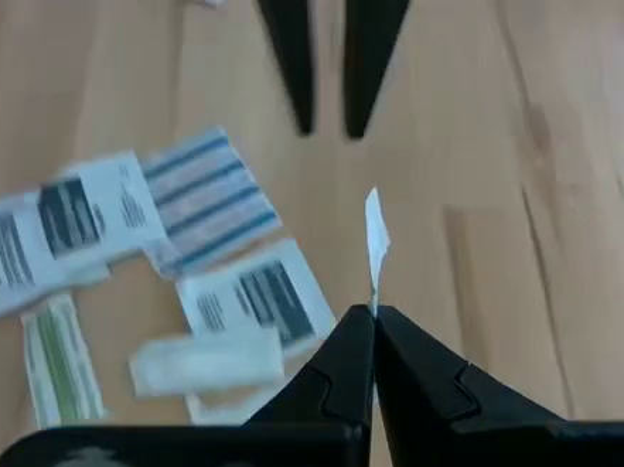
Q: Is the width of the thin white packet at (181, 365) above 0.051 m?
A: no
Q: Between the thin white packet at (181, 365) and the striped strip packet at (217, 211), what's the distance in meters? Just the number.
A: 0.070
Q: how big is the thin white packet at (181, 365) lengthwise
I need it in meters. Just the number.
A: 0.059
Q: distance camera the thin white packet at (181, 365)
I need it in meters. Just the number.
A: 0.185
